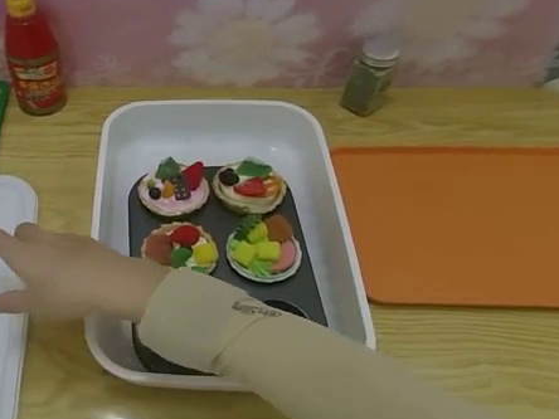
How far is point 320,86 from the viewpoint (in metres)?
0.852

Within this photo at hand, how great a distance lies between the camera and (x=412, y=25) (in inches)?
30.63

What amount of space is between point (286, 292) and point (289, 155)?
0.685 feet

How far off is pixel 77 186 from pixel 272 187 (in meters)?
0.223

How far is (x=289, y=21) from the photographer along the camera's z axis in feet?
2.417

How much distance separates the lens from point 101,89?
30.99 inches

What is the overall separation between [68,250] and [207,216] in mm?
203

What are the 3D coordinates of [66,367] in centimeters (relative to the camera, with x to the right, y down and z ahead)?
(-19.5, 16.5, 56.2)

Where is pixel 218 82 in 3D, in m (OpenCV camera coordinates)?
(-0.079, -0.192, 0.827)

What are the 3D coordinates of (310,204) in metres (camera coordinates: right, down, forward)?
(0.032, -0.007, 0.711)

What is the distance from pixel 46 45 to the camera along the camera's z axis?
654 millimetres

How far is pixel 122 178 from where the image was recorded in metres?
0.687

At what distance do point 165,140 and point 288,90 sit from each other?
20.4 cm

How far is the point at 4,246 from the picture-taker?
486 mm

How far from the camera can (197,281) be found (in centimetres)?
44.5

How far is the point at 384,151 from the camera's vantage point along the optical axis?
81.3cm
